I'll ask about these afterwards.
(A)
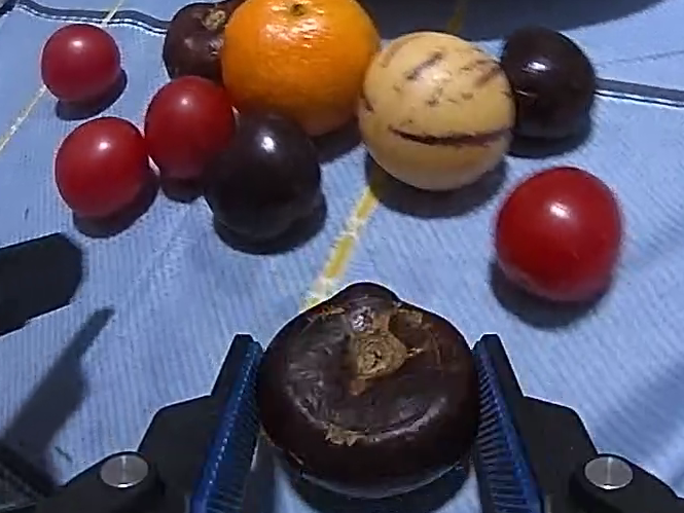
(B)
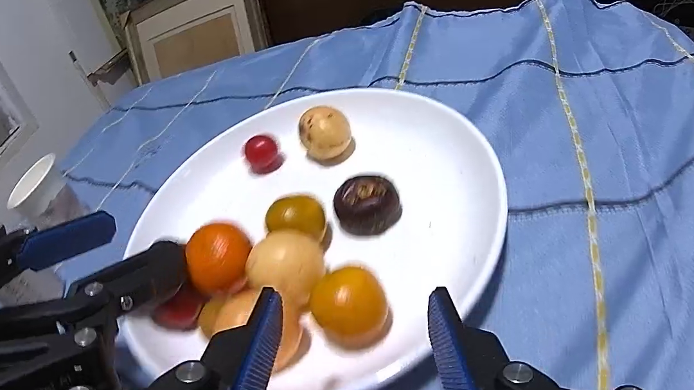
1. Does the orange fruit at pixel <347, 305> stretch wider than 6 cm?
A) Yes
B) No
B)
